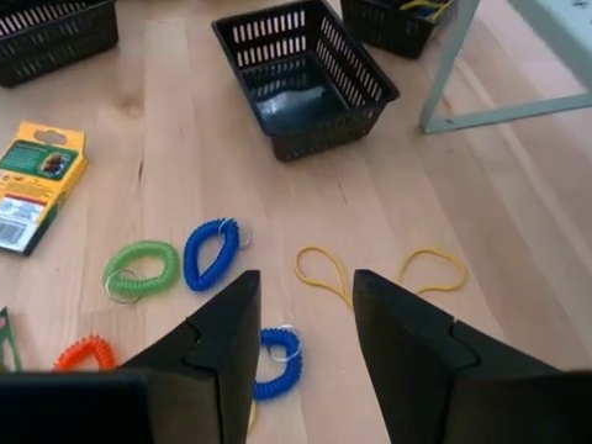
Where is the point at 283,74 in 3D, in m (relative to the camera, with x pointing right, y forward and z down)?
(-0.014, 0.404, -0.149)

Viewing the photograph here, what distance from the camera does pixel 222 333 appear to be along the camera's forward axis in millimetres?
69

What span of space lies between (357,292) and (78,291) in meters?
0.249

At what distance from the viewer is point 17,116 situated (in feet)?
1.217

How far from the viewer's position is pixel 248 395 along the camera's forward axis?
84mm

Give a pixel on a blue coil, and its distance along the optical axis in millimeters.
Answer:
[209, 250], 299 millimeters

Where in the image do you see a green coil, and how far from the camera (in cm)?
(142, 267), 29.1 cm

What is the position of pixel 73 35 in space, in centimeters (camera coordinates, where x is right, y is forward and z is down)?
(-22.3, 38.5, -18.7)

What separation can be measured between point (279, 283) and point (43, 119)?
28.3cm

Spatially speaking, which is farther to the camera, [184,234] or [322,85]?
[322,85]

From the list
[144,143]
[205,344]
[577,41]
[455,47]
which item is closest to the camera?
[205,344]

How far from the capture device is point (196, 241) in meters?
0.295

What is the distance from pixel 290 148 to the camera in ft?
1.059

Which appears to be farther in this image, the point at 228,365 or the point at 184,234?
the point at 184,234

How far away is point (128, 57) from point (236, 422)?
439 millimetres

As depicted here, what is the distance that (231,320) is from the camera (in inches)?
2.95

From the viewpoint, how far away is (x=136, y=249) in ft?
0.969

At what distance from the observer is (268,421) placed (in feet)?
0.788

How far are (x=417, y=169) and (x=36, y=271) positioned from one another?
312 millimetres

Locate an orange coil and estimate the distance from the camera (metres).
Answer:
(85,354), 0.254 metres
